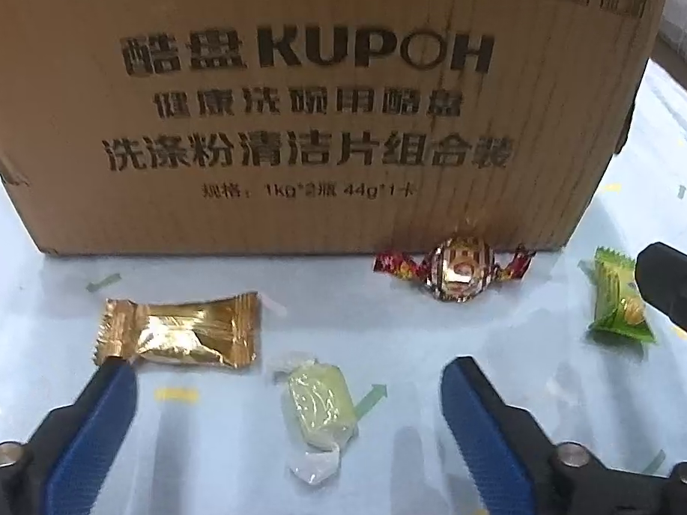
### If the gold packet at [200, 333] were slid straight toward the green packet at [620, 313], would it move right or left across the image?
Right.

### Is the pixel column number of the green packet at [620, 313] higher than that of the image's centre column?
Yes.

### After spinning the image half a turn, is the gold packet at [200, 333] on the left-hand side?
No.

